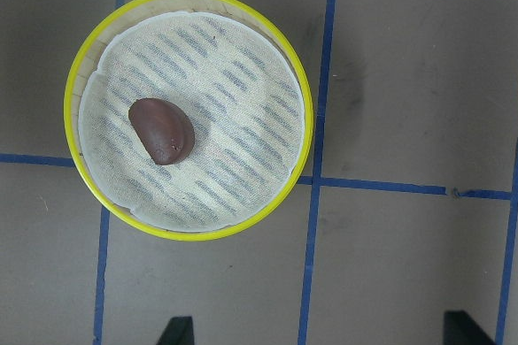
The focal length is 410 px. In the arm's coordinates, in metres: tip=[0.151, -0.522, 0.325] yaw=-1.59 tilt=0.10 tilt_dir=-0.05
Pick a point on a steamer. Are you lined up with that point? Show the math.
Steamer: at (230, 172)
Where the gripper would land: (296, 223)
Offset right in the picture ≈ -0.066 m
Offset up in the picture ≈ 0.061 m
Picture right, in the arm's axes = (cos(yaw), sin(yaw)) = (cos(-1.59), sin(-1.59)) = (-0.019, -1.000)
Picture up, in the arm's axes = (-sin(yaw), cos(yaw)) = (1.000, -0.019)
Move = offset right × picture right + offset up × picture up = -0.066 × (-0.019, -1.000) + 0.061 × (1.000, -0.019) = (0.062, 0.065) m
Target = tip + move = (0.151, -0.522) + (0.062, 0.065) = (0.213, -0.457) m
Length of the move = √(0.062² + 0.065²) = 0.090 m
Lined up (within 0.02 m)? 0.090 ≥ 0.02, so no
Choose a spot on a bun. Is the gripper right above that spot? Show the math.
Bun: at (162, 130)
Where the gripper would land: (296, 223)
Offset right in the picture ≈ -0.119 m
Offset up in the picture ≈ 0.099 m
Picture right, in the arm's axes = (cos(yaw), sin(yaw)) = (cos(-1.59), sin(-1.59)) = (-0.019, -1.000)
Picture up, in the arm's axes = (-sin(yaw), cos(yaw)) = (1.000, -0.019)
Move = offset right × picture right + offset up × picture up = -0.119 × (-0.019, -1.000) + 0.099 × (1.000, -0.019) = (0.101, 0.117) m
Target = tip + move = (0.151, -0.522) + (0.101, 0.117) = (0.252, -0.405) m
Length of the move = √(0.101² + 0.117²) = 0.155 m
Lined up (within 0.02 m)? 0.155 ≥ 0.02, so no
